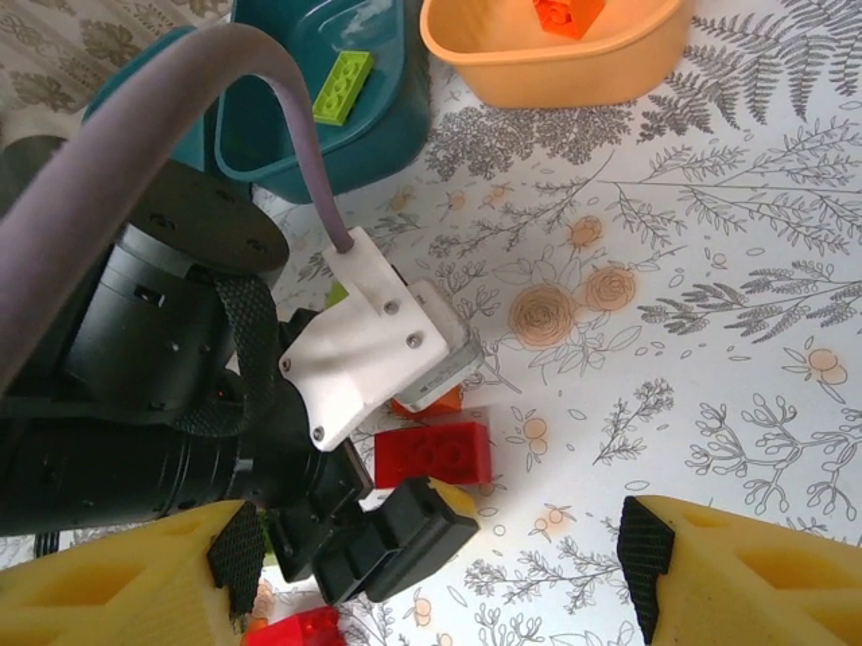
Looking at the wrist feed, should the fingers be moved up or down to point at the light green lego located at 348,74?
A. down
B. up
B. up
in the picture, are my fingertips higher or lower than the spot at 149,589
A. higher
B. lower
A. higher
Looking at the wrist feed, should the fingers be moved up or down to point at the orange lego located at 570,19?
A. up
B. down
A. up
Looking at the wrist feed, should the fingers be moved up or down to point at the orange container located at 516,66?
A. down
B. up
B. up
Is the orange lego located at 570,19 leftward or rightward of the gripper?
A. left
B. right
B. right
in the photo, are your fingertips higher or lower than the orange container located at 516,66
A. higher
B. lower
B. lower
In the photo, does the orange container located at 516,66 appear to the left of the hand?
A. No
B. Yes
A. No
